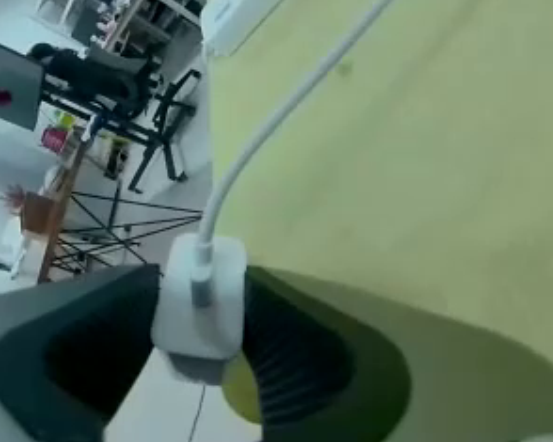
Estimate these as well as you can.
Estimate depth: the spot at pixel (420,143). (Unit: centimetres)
11.2 centimetres
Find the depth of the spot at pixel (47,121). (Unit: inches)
83.2 inches
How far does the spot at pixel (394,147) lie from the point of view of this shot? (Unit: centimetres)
12.0 centimetres
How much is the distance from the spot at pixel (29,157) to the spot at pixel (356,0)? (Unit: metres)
2.733 metres
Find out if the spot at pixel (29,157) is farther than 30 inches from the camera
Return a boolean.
true
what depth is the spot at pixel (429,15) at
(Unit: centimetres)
11.1 centimetres
